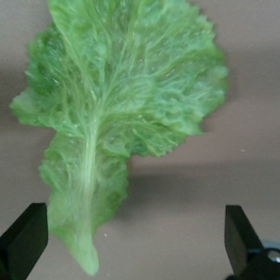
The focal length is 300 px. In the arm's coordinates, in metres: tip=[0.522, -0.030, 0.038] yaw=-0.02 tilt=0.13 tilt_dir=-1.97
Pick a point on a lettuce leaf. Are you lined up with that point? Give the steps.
Lettuce leaf: at (118, 96)
Spot straight below the gripper: (145, 175)
Error right in the picture ≈ -0.012 m
Error up in the picture ≈ 0.060 m
Picture right, in the arm's axes = (cos(yaw), sin(yaw)) = (cos(-0.02), sin(-0.02)) = (1.000, -0.020)
Picture up, in the arm's axes = (-sin(yaw), cos(yaw)) = (0.020, 1.000)
Move = error right * picture right + error up * picture up = -0.012 * (1.000, -0.020) + 0.060 * (0.020, 1.000) = (-0.011, 0.060) m
New position = tip + move = (0.522, -0.030) + (-0.011, 0.060) = (0.511, 0.030) m
Length of the move = sqrt((-0.011)^2 + 0.060^2) = 0.061 m
Lined up (within 0.02 m)? 0.061 >= 0.02, so no
